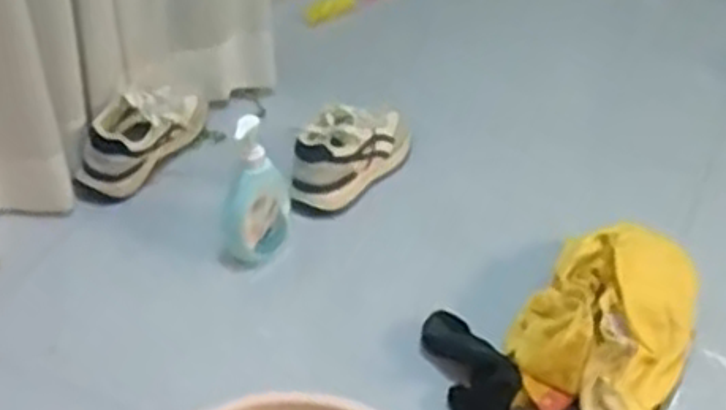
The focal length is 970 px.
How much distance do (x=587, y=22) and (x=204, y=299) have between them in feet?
4.047

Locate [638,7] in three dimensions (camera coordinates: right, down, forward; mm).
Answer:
(623, -448, 2207)

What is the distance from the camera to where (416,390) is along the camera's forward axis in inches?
45.56

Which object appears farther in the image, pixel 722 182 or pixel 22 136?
pixel 722 182

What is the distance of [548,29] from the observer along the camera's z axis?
2215 mm

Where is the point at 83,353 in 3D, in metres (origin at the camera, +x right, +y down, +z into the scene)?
(-0.381, 0.202, 1.319)

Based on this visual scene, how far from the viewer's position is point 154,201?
150.4 centimetres

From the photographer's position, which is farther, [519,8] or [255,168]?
[519,8]

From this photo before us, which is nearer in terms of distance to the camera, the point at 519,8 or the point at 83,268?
the point at 83,268

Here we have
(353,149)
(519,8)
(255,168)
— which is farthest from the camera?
(519,8)

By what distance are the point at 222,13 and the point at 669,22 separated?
106.8cm

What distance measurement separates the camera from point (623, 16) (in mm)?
2208

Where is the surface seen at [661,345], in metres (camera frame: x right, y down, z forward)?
(0.350, 0.165, 1.137)

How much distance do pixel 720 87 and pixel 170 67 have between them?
1198 millimetres

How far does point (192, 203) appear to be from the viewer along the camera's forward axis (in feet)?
4.960

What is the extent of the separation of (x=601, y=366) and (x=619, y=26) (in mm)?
1271

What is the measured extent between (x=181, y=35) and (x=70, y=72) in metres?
0.243

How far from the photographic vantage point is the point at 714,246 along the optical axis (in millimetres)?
1385

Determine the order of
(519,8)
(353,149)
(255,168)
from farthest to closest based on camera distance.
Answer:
(519,8) → (353,149) → (255,168)

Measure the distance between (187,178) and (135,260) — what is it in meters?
0.173

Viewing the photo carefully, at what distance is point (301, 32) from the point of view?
75.72 inches

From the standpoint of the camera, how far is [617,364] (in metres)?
1.114

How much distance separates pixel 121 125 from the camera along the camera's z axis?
1500mm
